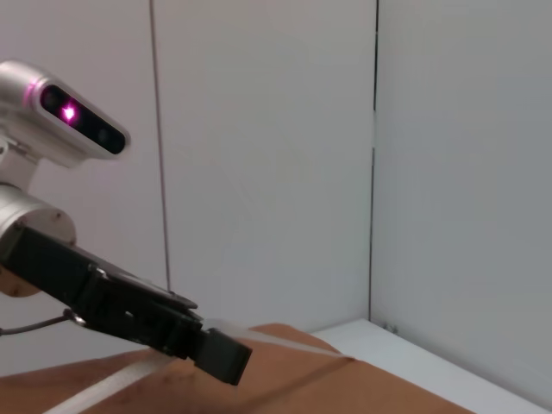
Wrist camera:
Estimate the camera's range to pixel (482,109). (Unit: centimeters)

Somewhere near 73.9 centimeters.

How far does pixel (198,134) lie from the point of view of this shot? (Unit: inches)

Maybe 29.7 inches.

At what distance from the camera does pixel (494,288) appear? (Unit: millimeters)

Depth: 748 millimeters.

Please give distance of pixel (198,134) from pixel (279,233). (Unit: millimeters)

Roughly 219 millimeters in a straight line.

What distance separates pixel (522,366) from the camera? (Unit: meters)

About 0.725 meters from the camera.

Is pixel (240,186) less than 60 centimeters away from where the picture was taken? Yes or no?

no

